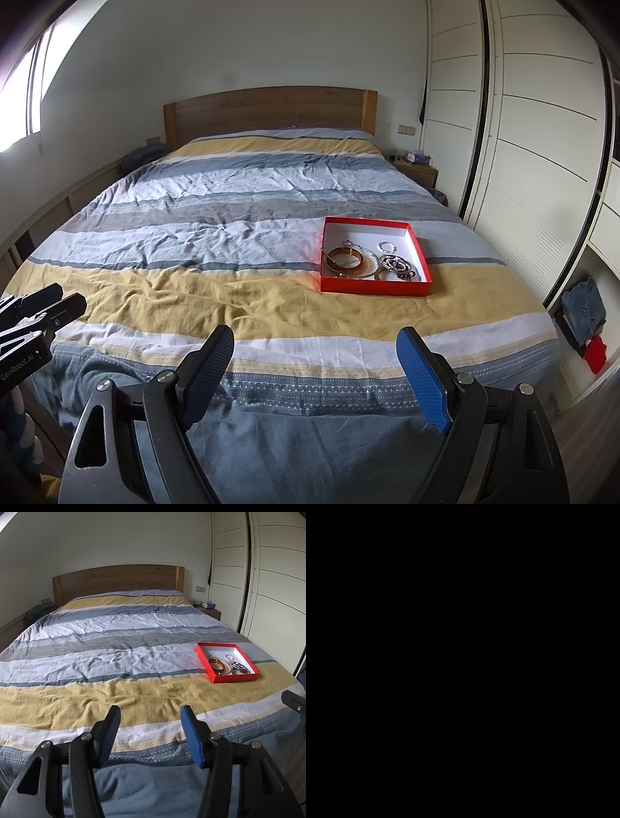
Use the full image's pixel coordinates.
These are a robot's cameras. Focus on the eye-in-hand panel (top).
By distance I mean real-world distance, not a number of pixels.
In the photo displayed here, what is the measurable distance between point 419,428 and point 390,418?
0.039 metres

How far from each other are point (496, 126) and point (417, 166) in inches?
31.57

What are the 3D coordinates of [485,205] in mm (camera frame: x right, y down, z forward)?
(1077, -377, 1204)

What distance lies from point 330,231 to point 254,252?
7.31 inches

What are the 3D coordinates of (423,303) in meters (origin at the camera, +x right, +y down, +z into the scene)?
(0.191, 0.069, 0.392)

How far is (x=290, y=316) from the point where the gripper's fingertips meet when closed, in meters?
0.248

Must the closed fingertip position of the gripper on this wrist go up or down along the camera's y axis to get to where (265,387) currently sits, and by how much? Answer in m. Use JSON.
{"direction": "down", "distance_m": 0.114}

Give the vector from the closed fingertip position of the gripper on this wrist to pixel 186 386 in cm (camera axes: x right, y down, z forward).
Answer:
(-4.4, 0.4, -6.6)

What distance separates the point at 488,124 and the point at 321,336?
5.302 ft

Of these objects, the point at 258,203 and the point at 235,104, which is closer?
the point at 258,203

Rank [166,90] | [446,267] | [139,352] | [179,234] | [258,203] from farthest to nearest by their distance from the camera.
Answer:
1. [166,90]
2. [258,203]
3. [179,234]
4. [446,267]
5. [139,352]

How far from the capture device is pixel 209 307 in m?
0.368

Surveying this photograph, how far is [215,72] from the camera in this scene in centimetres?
138.6

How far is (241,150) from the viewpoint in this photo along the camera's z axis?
1392 millimetres

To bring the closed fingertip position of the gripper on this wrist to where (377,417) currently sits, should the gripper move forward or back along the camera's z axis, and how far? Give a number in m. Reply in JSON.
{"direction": "forward", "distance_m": 0.106}

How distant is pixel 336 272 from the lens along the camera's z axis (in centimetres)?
45.4

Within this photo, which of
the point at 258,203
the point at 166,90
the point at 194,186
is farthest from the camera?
the point at 166,90

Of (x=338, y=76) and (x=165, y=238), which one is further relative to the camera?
(x=338, y=76)

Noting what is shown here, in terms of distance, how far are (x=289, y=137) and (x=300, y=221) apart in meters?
1.184

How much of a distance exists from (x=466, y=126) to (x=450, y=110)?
26.5 cm

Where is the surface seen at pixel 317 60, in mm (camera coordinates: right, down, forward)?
(19, -1670, 1432)

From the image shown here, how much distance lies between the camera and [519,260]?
934 mm

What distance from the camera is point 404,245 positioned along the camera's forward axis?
53.3 cm

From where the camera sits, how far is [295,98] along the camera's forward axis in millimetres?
1587

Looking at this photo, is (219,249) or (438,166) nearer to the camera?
(219,249)

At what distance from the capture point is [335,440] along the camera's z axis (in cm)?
20.5

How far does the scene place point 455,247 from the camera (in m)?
0.539
